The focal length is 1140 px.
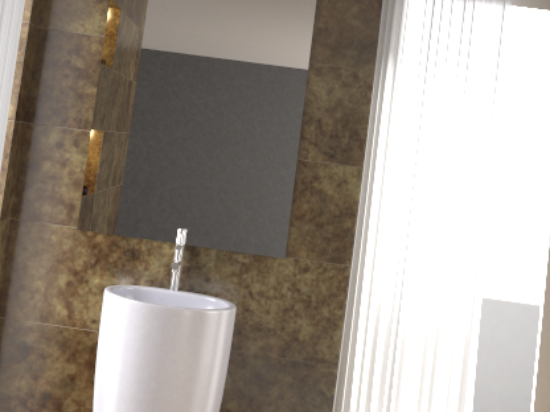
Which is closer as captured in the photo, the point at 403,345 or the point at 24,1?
the point at 24,1

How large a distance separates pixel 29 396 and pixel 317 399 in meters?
1.04

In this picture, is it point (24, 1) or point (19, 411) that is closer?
point (24, 1)

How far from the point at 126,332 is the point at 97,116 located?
83cm

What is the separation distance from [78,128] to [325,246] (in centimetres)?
100

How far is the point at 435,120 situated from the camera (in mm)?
4229

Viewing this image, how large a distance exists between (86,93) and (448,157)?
1.35 meters

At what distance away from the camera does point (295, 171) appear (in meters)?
4.24

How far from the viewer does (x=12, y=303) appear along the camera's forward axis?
4.25 meters

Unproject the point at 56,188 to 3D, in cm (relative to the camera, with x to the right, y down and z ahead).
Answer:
(-81, -7, 423)

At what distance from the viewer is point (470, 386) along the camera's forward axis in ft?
14.1

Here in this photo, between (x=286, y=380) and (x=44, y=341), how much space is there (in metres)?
0.89

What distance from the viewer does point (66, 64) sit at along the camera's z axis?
4.21 m

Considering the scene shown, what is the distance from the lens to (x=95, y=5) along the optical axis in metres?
4.20

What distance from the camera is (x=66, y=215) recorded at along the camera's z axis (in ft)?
13.9

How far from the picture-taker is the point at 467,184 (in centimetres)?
424

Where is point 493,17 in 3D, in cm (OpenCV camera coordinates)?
(81, -70, 423)

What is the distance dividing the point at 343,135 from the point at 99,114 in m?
0.90

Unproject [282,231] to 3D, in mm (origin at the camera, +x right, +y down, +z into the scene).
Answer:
(24, 87, 4253)

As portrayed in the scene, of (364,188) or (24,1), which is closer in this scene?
(24,1)

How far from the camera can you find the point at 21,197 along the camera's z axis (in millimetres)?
4233
